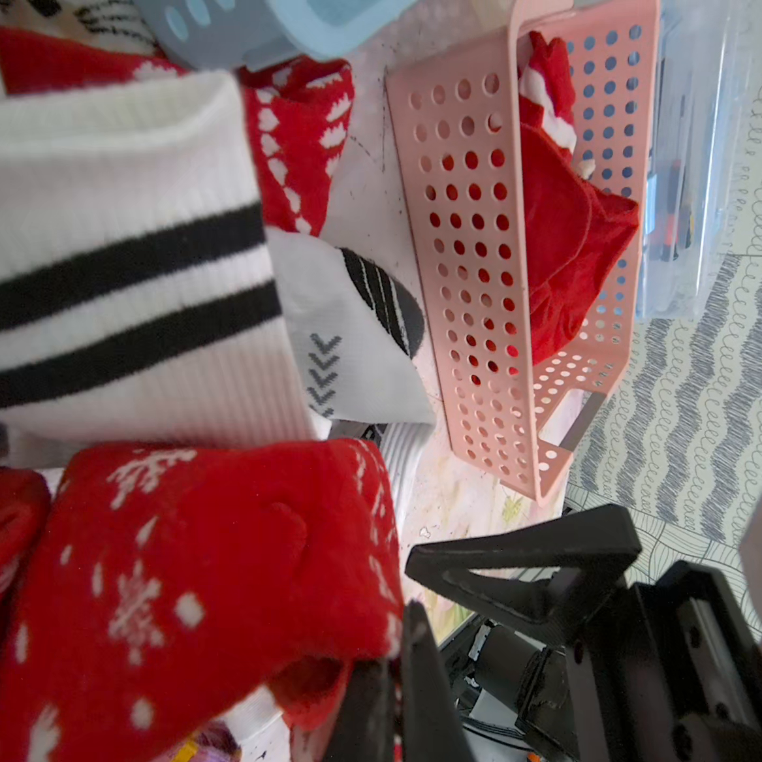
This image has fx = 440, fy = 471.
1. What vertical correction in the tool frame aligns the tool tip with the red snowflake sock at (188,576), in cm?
up 1.3
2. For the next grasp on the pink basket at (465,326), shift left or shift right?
right
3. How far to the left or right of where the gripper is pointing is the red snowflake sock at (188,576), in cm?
left 4.4
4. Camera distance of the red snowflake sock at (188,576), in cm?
9.1
